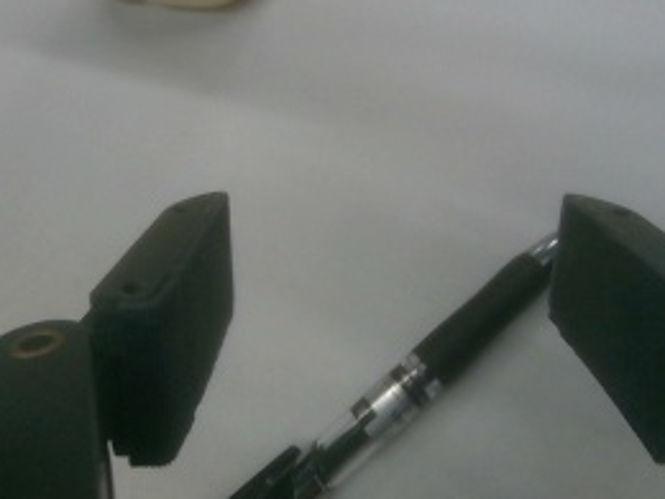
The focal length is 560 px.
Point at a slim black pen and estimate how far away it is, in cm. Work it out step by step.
Location: (303, 474)
Edge pixels: (394, 369), (425, 406)
Size in pixels = √((425 − 394)² + (406 − 369)²) = 48 px
Real size ≈ 1.1 cm
Distance from the camera = focal length × real size ÷ size in pixels = 560 × 1.1 ÷ 48 = 12.8 cm
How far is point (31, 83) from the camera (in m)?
0.222
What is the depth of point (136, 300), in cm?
6.7
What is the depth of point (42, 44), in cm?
23.1
